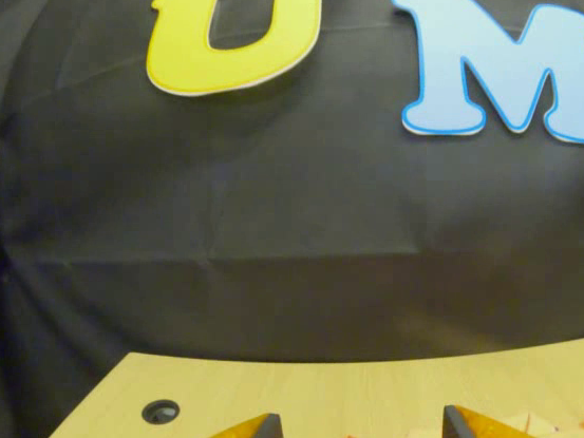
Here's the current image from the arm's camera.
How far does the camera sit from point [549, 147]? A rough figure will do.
I'd say 39 centimetres.

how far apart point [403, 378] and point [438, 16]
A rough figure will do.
They're about 64 centimetres apart.

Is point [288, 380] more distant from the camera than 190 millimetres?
Yes.

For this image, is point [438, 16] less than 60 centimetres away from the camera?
Yes.

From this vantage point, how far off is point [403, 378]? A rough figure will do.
41 centimetres or so.

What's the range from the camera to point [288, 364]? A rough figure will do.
Estimated at 49 centimetres.

